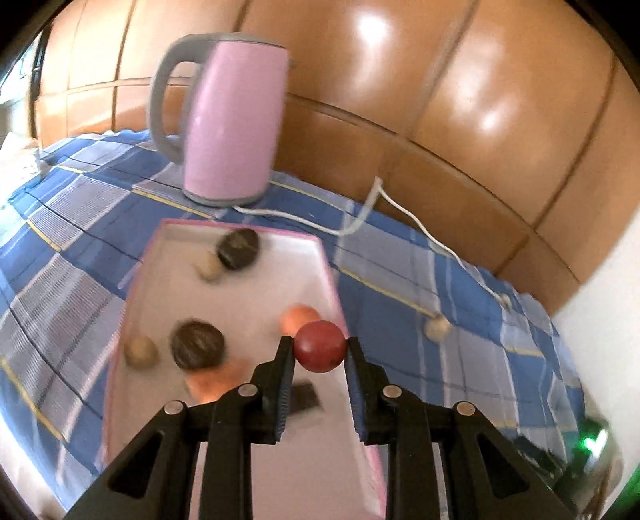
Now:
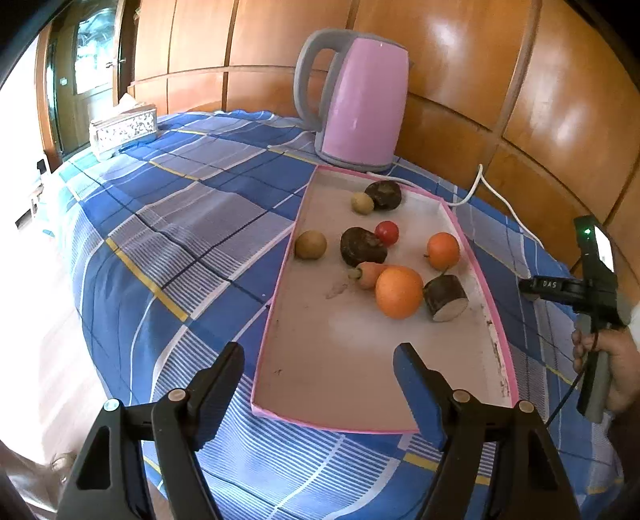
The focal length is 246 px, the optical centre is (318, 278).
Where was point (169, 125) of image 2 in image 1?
[58, 157]
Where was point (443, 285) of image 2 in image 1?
hidden
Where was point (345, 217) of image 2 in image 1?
[190, 290]
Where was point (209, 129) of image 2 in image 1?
[89, 161]
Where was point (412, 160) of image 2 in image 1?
[301, 174]
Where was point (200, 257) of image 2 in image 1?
[57, 369]
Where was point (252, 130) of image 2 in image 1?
[128, 159]
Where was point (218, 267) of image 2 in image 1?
[70, 380]
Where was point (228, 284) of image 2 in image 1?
[80, 402]
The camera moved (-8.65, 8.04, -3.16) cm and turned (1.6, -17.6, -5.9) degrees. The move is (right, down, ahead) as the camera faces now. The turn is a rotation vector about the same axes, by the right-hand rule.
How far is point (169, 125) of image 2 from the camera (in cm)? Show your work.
In image 1: (58, 157)
Lens distortion: too large to triangulate
Depth ≈ 51.2 cm
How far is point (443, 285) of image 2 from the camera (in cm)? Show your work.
In image 1: hidden, so can't triangulate
Depth ≈ 18.5 cm
